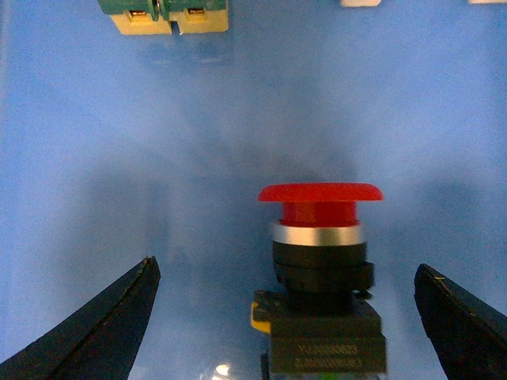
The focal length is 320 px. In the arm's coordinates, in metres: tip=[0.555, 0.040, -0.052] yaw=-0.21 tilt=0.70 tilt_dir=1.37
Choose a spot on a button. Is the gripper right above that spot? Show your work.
Button: at (321, 238)
Spot straight below the gripper: (280, 261)
Gap right in the picture: about 0.011 m
Gap up in the picture: about 0.007 m
Picture right, in the arm's axes = (cos(yaw), sin(yaw)) = (cos(-0.21), sin(-0.21)) = (0.978, -0.208)
Picture up, in the arm's axes = (-sin(yaw), cos(yaw)) = (0.208, 0.978)
Move = gap right * picture right + gap up * picture up = 0.011 * (0.978, -0.208) + 0.007 * (0.208, 0.978) = (0.012, 0.005) m
New position = tip + move = (0.555, 0.040) + (0.012, 0.005) = (0.567, 0.045) m
Length of the move = sqrt(0.012^2 + 0.005^2) = 0.013 m
Lined up (within 0.02 m)? 0.013 < 0.02, so yes
